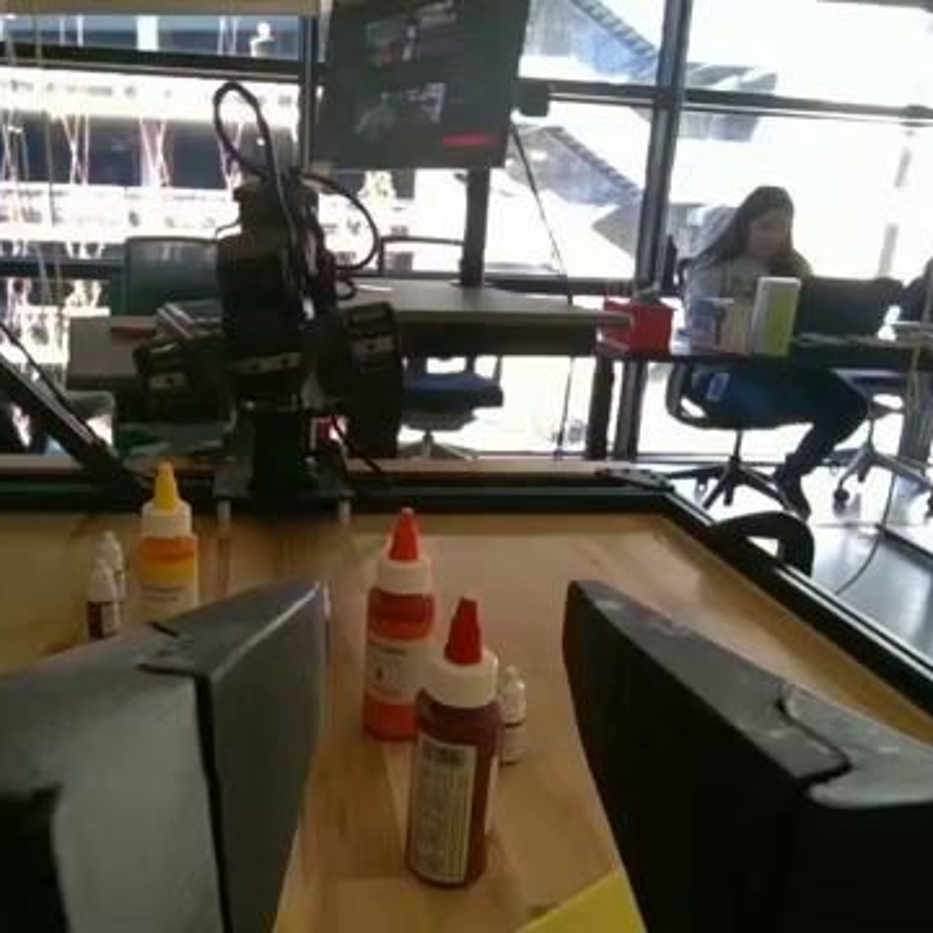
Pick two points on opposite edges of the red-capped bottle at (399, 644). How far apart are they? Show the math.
True size ~ 12.0 cm
Opposite edges: (394, 738), (407, 507)
Size in pixels = sqrt((407 - 394)**2 + (738 - 507)**2) = 231 px
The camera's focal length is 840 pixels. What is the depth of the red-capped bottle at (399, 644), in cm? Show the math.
Depth = focal length * true size / size in pixels = 840 * 12.0 / 231 = 43.6 cm
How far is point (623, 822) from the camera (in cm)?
8.7
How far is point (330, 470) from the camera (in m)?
0.797
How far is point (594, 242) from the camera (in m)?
3.572
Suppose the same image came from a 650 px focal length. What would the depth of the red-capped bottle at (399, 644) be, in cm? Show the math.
Depth = focal length * true size / size in pixels = 650 * 12.0 / 231 = 33.8 cm
